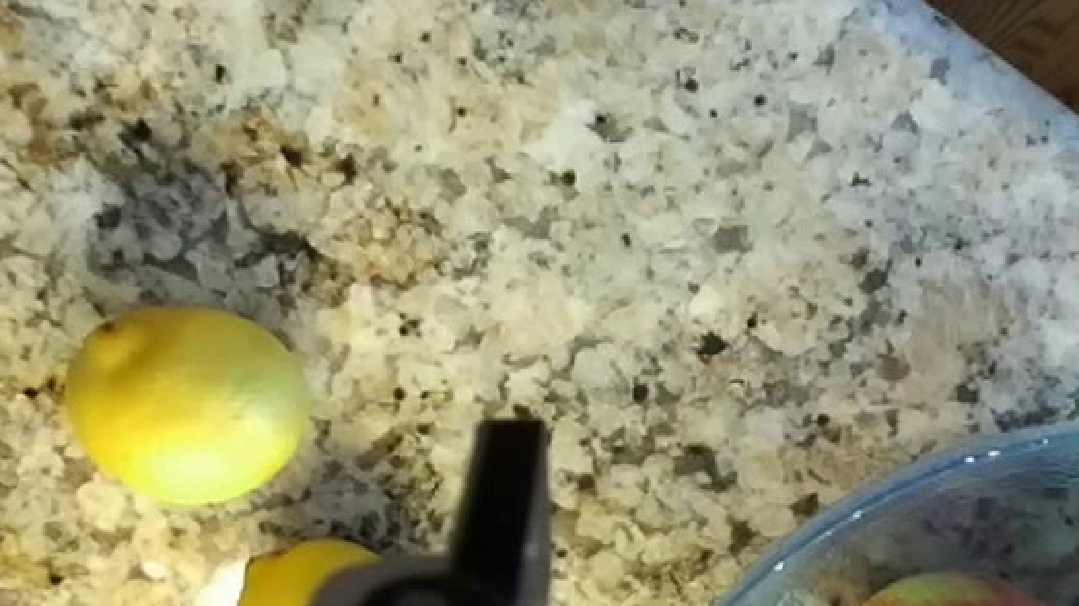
will need to grip the yellow lemon at (187, 401), how wide is it
Report lengths in m.
=> 0.069 meters.
What's the camera's distance to the yellow lemon at (187, 401)? Report lengths in m.
=> 0.409 meters.
